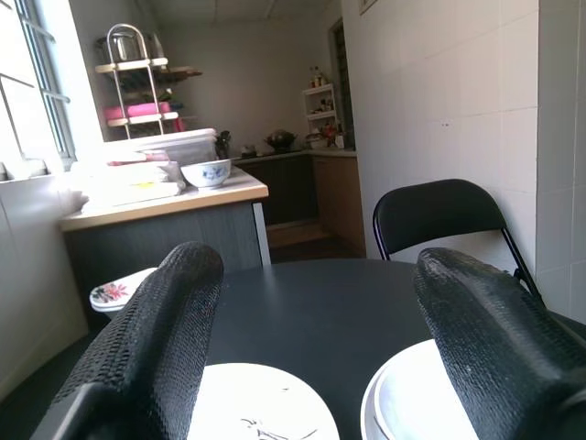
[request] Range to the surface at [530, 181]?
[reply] 1056 mm.
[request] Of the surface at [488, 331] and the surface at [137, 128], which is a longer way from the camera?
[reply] The surface at [137, 128].
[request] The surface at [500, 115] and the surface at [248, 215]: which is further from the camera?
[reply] The surface at [500, 115].
